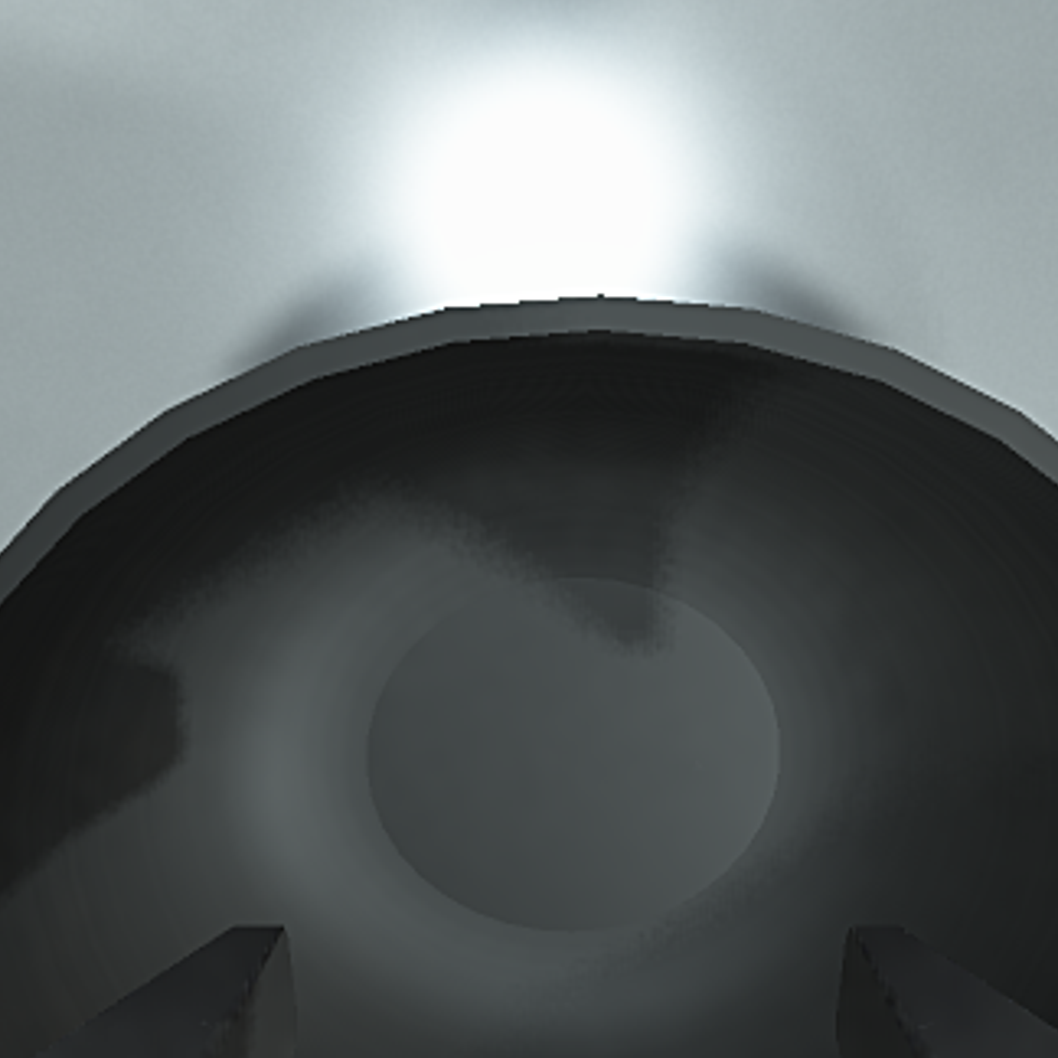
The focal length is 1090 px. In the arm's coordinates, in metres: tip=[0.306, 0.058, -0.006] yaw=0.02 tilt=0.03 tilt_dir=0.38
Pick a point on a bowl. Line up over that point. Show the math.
Bowl: pixel (579, 739)
Where the gripper would land: (560, 785)
Error right in the picture ≈ 0.003 m
Error up in the picture ≈ 0.008 m
Picture right, in the arm's axes = (cos(yaw), sin(yaw)) = (cos(0.02), sin(0.02)) = (1.000, 0.020)
Picture up, in the arm's axes = (-sin(yaw), cos(yaw)) = (-0.020, 1.000)
Move = error right * picture right + error up * picture up = 0.003 * (1.000, 0.020) + 0.008 * (-0.020, 1.000) = (0.003, 0.008) m
Goal = tip + move = (0.306, 0.058) + (0.003, 0.008) = (0.309, 0.066) m
Distance to move = sqrt(0.003^2 + 0.008^2) = 0.009 m
Lined up before moving (within 0.02 m)? 0.009 < 0.02, so yes
